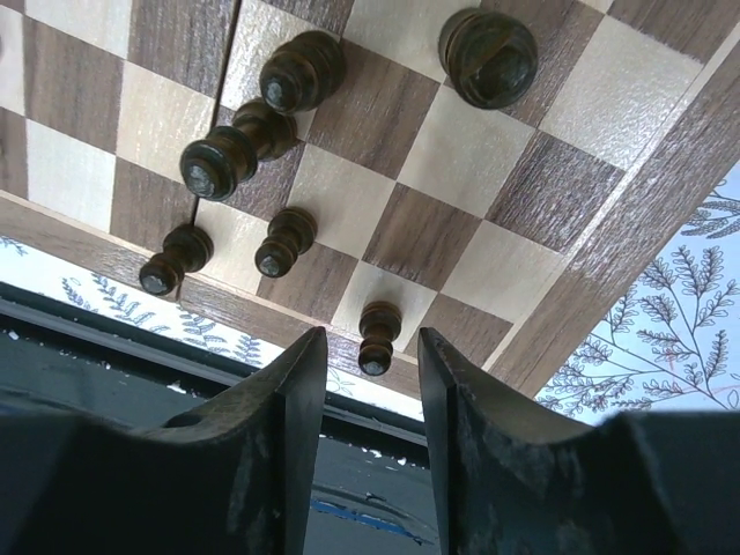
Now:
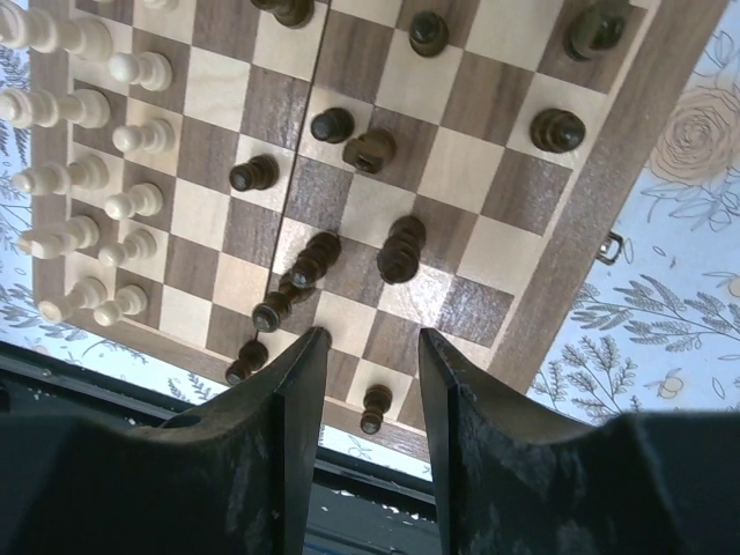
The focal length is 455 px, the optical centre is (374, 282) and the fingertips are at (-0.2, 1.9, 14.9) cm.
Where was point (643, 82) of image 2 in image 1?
out of view
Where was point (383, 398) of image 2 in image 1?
[391, 321]
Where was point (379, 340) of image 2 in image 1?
[394, 233]
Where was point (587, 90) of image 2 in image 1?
out of view
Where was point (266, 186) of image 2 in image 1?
out of view
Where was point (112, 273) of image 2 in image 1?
out of view
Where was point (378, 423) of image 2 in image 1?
[387, 360]
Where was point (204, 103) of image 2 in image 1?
out of view
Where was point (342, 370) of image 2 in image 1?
[330, 277]
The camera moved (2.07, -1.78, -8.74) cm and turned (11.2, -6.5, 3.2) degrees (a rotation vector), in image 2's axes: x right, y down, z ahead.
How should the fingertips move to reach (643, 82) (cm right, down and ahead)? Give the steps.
Match in image 1: out of view, so can't triangulate
Depth by eye ~ 17.4 cm
Right of the camera ~ 10.4 cm
Down from the camera ~ -7.8 cm
From the fingertips = (right, down, depth) - fingertips = (10.4, -7.8, 17.4) - (-0.2, 1.9, 14.9) = (10.6, -9.7, 2.5) cm
Between the fingers? no
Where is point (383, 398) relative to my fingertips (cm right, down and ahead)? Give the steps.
Match in image 1: (391, 321)
Lens distortion: small
Without the rotation = (391, 321) rotated by (-11.2, 6.5, -3.2) degrees = (450, 412)
Parallax in x = 450 - 383 = 67 px
Pixels from centre = 450 - 374 = 76 px
Depth = (focal length * move right - pixels from centre * move ahead) / parallax = (455 * 2.07 - 76 * (-8.74)) / 67 = (941.85 - (-664.24)) / 67 = 1606.09 / 67 = 24.0 cm
Right of the camera = (x - centre x) * depth / focal length = (383 - 374) * 24.0 / 455 = 0.5 cm
Down from the camera = (y - centre y) * depth / focal length = (398 - 282) * 24.0 / 455 = 6.1 cm
From the fingertips = (right, down, depth) - fingertips = (0.5, 6.1, 24.0) - (-0.2, 1.9, 14.9) = (0.7, 4.2, 9.1) cm
Between the fingers? no
